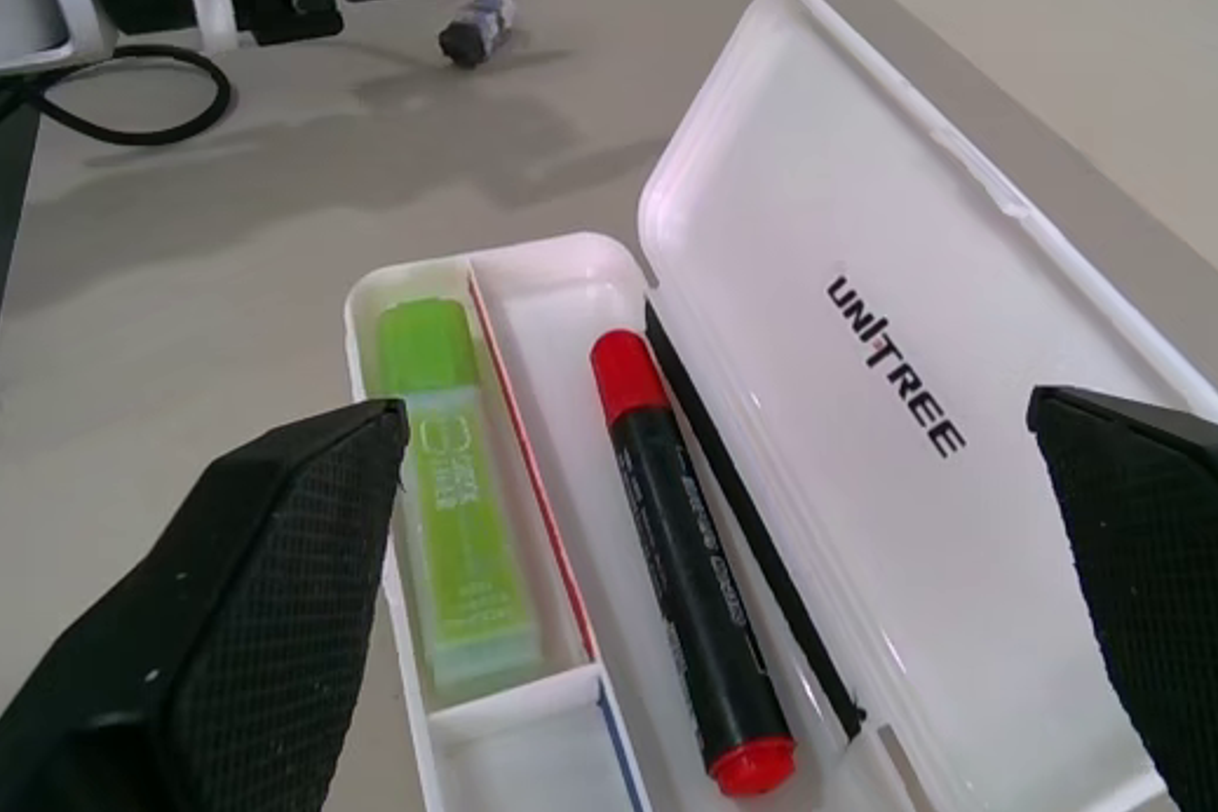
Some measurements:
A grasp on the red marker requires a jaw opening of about 2 centimeters.
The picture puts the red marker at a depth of 21 centimeters.
